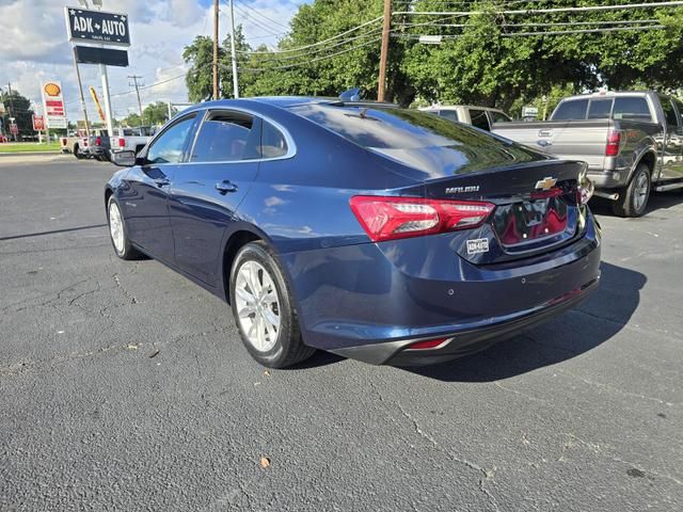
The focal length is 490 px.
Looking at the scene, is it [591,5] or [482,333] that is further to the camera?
[591,5]

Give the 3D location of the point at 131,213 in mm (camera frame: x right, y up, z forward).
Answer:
(-2040, 410, 4809)

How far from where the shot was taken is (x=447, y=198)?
2.31 m

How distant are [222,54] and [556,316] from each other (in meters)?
48.3

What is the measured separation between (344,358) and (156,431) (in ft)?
4.04

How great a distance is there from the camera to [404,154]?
104 inches

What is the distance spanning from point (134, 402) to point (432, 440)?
5.28ft

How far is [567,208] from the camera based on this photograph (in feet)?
9.78

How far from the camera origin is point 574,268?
9.21ft

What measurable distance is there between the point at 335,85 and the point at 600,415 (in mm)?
30884

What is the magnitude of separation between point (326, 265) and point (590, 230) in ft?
5.93

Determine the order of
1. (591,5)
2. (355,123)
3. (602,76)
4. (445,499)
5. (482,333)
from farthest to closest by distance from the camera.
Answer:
1. (602,76)
2. (591,5)
3. (355,123)
4. (482,333)
5. (445,499)

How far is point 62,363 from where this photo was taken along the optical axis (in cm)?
315

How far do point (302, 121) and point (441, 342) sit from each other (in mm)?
1550

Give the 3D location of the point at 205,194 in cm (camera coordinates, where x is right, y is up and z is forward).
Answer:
(-93, 42, 338)

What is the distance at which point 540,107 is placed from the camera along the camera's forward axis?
199 feet

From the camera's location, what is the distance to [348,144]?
2.67 metres

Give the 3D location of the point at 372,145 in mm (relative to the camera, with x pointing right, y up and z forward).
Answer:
(172, 604, 2703)

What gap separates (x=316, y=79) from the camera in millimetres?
32562

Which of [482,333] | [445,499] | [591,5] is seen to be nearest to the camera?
[445,499]

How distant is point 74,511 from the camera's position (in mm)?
1953

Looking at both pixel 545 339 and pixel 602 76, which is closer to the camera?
pixel 545 339
